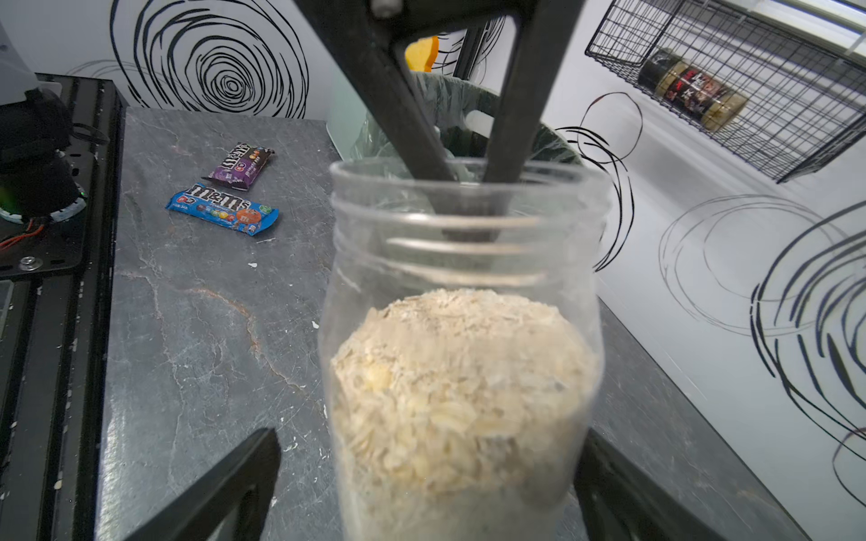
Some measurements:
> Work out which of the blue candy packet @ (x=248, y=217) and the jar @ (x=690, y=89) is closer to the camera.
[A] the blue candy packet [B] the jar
B
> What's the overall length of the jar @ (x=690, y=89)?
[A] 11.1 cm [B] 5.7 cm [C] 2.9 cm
A
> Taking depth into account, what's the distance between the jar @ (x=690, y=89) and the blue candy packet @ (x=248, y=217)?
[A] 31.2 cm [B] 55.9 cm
B
